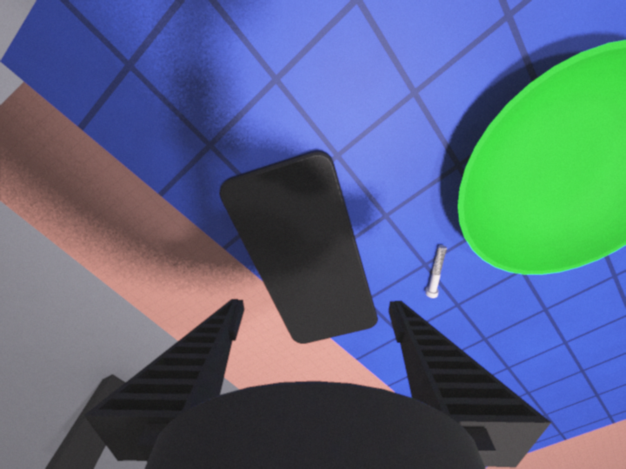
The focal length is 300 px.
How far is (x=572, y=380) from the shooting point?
0.999ft

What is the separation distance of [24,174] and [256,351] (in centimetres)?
21.2

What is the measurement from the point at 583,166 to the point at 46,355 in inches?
84.50

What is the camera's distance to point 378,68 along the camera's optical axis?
0.528 feet

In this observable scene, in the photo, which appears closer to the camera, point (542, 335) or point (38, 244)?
point (542, 335)

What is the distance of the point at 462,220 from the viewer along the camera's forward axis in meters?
0.18

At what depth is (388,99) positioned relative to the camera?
0.17 m

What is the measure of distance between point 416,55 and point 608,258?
0.22m

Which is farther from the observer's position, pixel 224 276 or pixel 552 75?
pixel 224 276

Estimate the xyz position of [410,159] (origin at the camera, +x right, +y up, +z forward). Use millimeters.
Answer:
(61, 47, 186)

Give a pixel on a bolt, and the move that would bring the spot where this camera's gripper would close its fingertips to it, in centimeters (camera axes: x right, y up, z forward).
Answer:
[436,272], offset (9.1, 0.2, 9.6)

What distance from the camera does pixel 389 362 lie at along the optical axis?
0.931ft

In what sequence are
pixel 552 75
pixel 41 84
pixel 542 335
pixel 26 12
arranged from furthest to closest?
pixel 26 12
pixel 542 335
pixel 41 84
pixel 552 75

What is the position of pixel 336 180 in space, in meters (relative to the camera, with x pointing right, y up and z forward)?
(0.014, 0.034, 0.184)

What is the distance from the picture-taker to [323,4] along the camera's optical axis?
0.15m

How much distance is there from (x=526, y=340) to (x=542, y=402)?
112 millimetres

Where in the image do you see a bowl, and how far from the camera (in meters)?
[552, 170], 0.188 meters

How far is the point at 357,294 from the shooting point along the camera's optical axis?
230 millimetres

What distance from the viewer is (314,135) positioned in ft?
0.58

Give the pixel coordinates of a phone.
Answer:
(303, 245)
